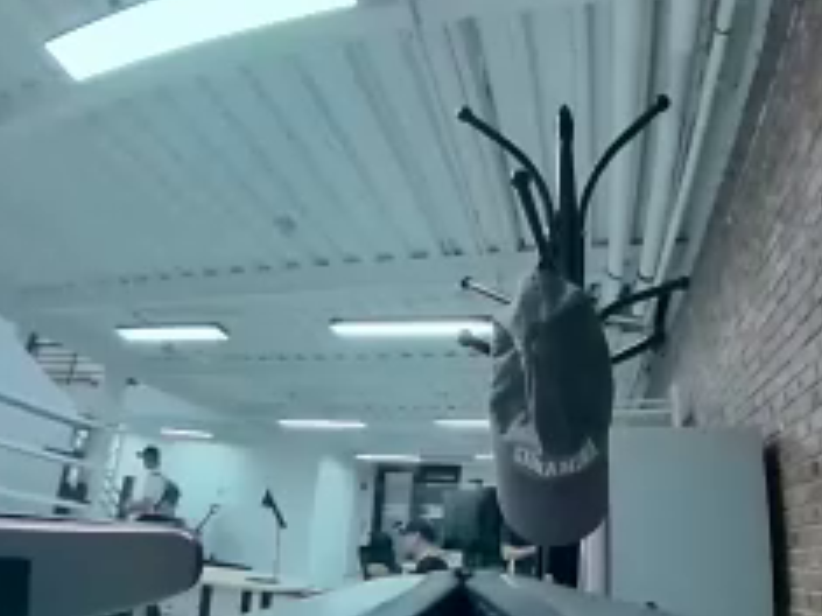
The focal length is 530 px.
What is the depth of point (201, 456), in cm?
392.6
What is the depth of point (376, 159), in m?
2.75
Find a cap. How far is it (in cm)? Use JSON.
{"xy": [550, 348], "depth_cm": 49.8}
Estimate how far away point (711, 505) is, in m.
1.50
